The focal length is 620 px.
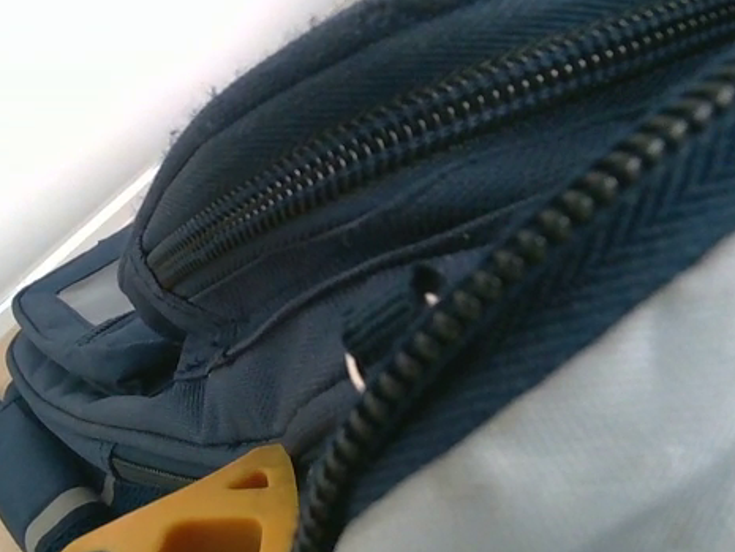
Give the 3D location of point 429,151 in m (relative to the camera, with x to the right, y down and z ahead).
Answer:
(0.007, -0.015, 0.074)

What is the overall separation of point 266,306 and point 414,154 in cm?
3.7

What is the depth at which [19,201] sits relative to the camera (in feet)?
1.506

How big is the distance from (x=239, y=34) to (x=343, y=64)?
21.01 inches

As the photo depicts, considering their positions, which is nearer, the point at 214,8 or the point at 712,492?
the point at 712,492

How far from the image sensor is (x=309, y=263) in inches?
3.44

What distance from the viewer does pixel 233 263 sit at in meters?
0.094

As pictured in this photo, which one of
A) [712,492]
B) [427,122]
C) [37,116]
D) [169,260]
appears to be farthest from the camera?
[37,116]

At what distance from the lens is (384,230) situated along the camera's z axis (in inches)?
3.11

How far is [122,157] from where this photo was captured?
20.30 inches

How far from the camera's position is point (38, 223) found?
1.578 ft

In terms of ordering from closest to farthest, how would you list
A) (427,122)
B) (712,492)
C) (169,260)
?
(712,492) < (427,122) < (169,260)

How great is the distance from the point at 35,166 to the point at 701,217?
50.1 centimetres

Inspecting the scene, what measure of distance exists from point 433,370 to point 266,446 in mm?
47

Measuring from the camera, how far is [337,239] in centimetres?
8.3

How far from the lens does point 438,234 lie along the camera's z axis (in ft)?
0.253

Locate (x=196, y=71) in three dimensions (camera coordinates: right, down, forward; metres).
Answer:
(-0.154, -0.184, 0.537)

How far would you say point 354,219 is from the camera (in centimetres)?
8.0

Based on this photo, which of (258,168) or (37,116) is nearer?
(258,168)

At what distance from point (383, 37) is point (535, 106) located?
19 millimetres

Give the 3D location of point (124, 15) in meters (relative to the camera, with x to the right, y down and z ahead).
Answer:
(-0.189, -0.203, 0.454)

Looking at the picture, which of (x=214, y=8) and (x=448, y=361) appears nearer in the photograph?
(x=448, y=361)
